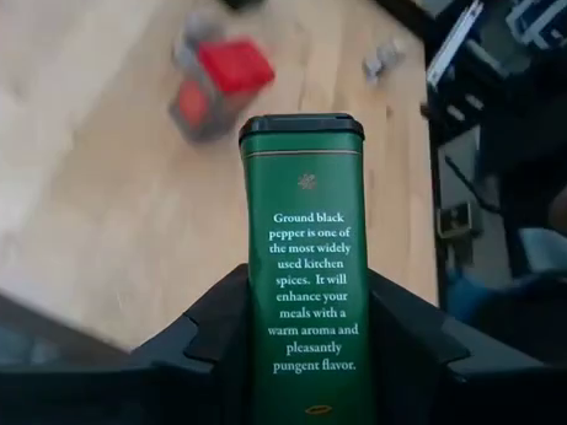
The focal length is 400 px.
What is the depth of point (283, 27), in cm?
52.4
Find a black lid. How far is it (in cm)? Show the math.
Location: (336, 122)
Opposite edges: (239, 130), (360, 125)
Size in the image = √((360 - 239)² + (130 - 125)²) = 121 px
Actual size ≈ 2.9 cm
Depth = focal length · actual size / size in the image = 400 · 2.9 / 121 = 9.6 cm
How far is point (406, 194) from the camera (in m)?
0.52
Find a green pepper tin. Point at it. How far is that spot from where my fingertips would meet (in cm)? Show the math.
Where the fingertips would meet: at (298, 287), depth ≈ 11.0 cm
Green pepper tin: at (300, 148), depth ≈ 9.3 cm
Ahead = object depth - fingertip depth = 9.3 - 11.0 = -1.7 cm
Right of the fingertips ≈ -0.1 cm
Down from the fingertips ≈ -3.5 cm
Distance = √(ahead² + right² + down²) = √((-1.7)² + (-0.1)² + (-3.5)²) = 3.9 cm
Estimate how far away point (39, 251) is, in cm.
26.8
